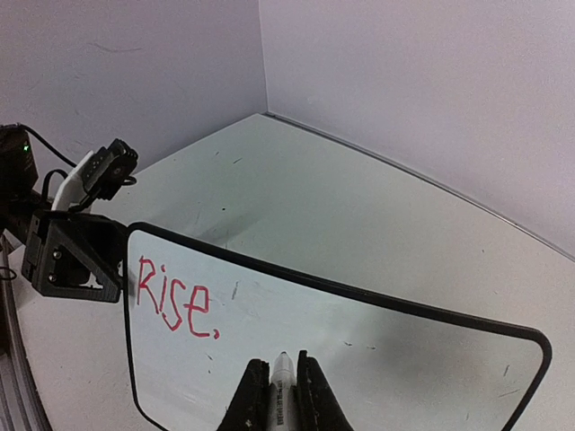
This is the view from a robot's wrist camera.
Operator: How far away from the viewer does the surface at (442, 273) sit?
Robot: 15.2 in
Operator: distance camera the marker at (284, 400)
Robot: 2.8 in
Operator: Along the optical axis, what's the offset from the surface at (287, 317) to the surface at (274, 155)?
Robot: 17.9 in
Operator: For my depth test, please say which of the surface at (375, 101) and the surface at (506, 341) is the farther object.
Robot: the surface at (375, 101)
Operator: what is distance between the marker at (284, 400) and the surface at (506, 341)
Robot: 5.2 in
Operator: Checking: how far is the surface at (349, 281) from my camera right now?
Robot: 15.4 in
